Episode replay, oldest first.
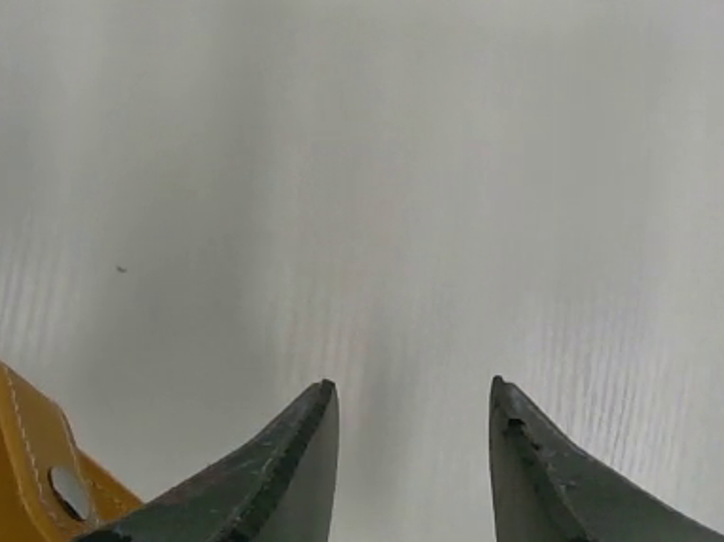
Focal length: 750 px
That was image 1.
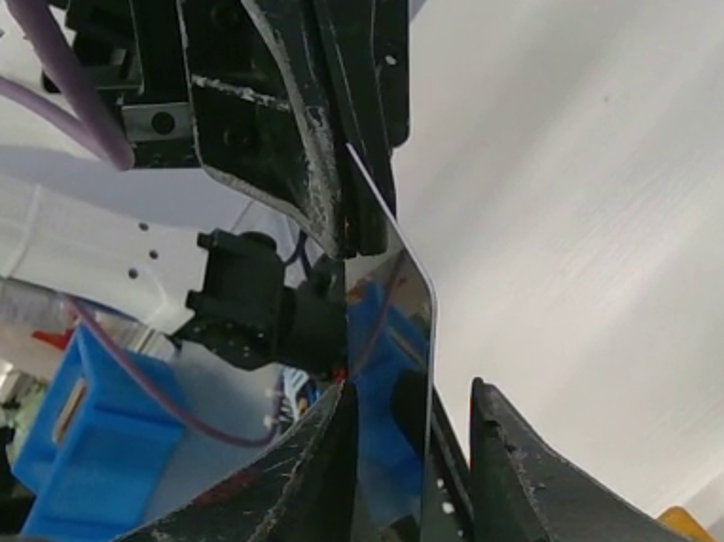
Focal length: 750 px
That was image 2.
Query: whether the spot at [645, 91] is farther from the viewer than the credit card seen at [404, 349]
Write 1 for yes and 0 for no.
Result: 1
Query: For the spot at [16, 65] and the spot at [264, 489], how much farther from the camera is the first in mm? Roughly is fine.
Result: about 236mm
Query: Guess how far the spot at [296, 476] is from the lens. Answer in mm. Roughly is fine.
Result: about 95mm
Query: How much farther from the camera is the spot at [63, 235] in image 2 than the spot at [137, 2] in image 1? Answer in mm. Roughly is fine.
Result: 218mm
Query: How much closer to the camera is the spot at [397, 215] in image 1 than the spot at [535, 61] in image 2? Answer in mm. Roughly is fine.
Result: 294mm
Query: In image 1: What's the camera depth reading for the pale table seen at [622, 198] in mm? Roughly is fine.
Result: about 250mm
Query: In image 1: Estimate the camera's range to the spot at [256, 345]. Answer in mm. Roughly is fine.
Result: about 255mm
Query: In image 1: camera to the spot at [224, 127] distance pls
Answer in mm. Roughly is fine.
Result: about 262mm
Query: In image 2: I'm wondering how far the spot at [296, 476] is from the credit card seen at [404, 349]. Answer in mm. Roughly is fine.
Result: about 51mm
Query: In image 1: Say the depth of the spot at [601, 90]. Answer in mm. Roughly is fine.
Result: about 254mm
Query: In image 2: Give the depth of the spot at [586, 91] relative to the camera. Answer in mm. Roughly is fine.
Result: about 494mm
